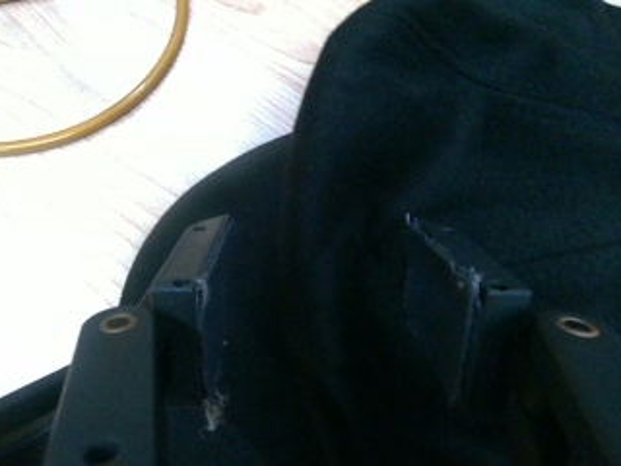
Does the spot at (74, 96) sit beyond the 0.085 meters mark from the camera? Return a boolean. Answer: true
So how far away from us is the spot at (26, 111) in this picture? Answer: Depth: 0.170 meters.
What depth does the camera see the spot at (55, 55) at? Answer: Depth: 0.180 meters.
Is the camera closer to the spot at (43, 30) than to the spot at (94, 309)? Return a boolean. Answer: false
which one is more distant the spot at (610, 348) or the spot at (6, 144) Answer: The spot at (6, 144) sits farther back.
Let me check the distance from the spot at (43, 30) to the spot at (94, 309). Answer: Around 0.132 meters, point to point.
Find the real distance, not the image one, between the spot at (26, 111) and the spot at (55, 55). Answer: 0.031 meters
